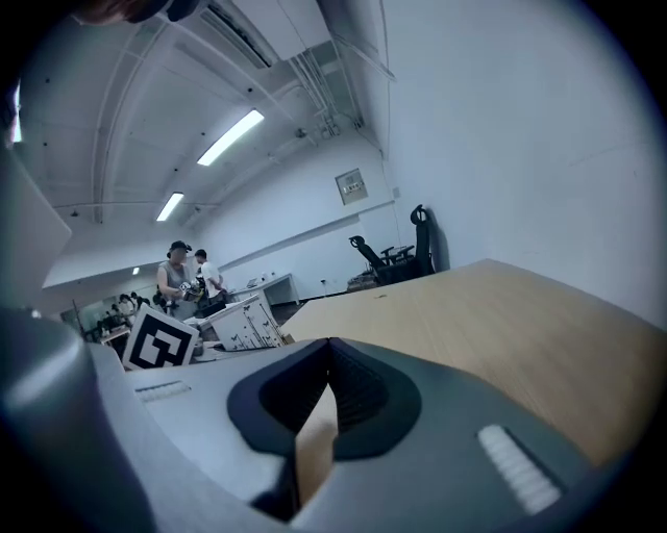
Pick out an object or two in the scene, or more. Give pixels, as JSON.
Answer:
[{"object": "office chair", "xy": [392, 252]}]

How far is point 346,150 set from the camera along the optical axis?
2312 millimetres

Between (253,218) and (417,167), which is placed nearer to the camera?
(417,167)

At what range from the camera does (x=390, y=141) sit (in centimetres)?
148.8

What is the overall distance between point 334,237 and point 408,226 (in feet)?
4.073

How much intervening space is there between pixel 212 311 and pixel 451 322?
1544mm

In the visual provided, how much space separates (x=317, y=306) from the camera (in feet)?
2.508

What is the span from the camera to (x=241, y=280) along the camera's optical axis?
3.593m

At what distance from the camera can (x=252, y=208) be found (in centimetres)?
299.9

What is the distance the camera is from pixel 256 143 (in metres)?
2.109

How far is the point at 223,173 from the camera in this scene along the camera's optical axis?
8.152ft

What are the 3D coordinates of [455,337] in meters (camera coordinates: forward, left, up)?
(0.256, -0.254, -0.155)

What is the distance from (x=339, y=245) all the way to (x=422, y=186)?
5.714ft

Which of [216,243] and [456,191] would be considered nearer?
[456,191]

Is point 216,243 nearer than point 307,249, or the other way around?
point 307,249

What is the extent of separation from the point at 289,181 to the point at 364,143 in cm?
147.8

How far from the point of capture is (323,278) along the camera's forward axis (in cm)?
296.5

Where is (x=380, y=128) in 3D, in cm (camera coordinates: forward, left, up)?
(160.4, -62.6, 170.4)
